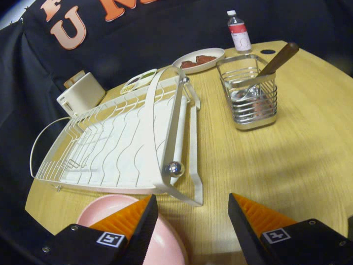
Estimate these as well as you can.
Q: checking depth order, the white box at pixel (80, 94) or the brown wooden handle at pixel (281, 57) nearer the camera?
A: the brown wooden handle
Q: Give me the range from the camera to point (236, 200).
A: approx. 4.6 inches
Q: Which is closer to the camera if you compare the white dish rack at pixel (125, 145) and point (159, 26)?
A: the white dish rack at pixel (125, 145)
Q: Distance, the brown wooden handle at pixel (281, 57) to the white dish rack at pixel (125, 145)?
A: approx. 12.6 inches
